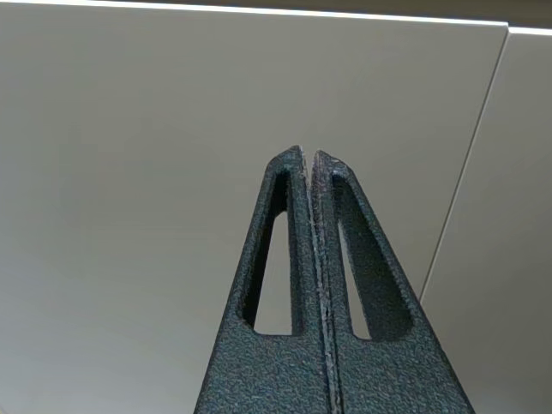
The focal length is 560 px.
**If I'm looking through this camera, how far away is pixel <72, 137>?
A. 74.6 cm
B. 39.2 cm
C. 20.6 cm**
B.

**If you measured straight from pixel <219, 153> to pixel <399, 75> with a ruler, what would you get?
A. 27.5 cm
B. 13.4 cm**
B.

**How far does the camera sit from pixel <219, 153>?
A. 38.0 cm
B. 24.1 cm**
A.

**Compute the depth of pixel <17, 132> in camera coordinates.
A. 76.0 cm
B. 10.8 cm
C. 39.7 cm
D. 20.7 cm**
C.

